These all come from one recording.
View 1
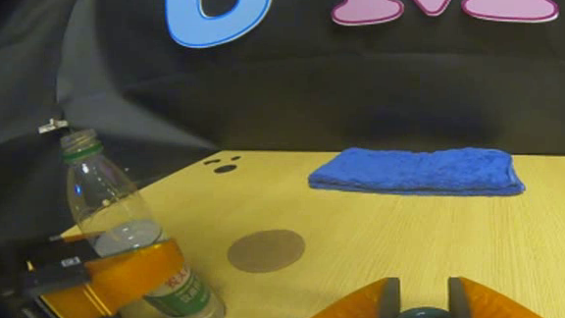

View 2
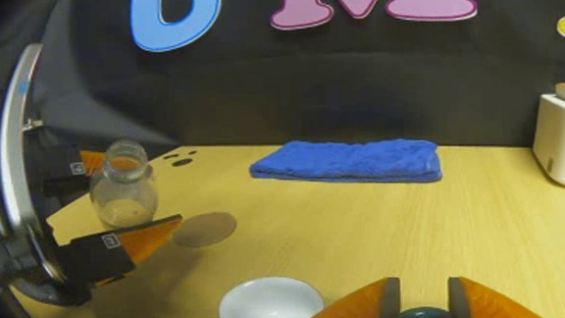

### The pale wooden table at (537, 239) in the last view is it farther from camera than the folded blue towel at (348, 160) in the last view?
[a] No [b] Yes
a

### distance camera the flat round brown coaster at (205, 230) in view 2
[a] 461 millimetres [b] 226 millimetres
a

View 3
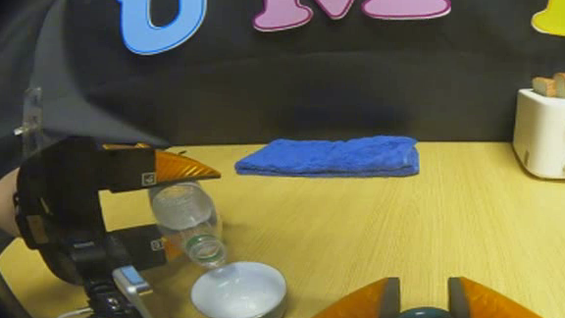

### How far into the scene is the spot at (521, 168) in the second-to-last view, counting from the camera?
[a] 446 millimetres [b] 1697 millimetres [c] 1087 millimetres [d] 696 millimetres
a

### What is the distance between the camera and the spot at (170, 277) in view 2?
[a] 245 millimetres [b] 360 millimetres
b

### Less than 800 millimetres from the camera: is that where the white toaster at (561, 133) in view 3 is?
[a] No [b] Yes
b

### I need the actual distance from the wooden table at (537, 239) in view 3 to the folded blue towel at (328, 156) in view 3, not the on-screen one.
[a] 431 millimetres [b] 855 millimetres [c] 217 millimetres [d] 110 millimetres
a

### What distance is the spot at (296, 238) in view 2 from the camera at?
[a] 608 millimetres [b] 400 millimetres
b

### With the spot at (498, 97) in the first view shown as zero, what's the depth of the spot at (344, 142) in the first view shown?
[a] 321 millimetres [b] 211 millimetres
b

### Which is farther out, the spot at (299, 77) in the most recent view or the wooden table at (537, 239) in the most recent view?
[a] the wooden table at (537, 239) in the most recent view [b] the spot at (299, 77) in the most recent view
b

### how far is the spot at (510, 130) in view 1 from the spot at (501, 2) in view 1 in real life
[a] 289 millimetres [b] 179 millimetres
a

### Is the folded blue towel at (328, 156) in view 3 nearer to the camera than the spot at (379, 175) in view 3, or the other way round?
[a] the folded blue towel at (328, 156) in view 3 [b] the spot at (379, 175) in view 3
b

